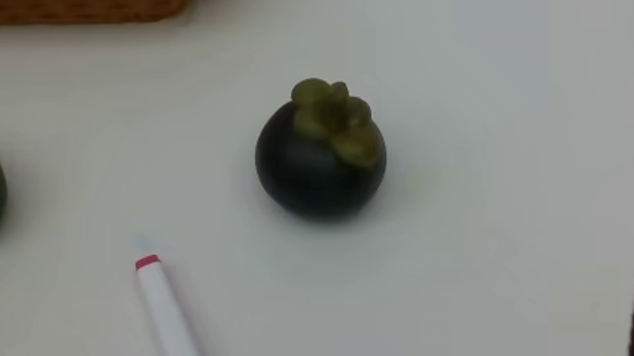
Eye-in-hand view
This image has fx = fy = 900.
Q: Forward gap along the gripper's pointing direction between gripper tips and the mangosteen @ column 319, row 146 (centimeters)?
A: 26.6 cm
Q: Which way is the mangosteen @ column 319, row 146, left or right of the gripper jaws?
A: Right
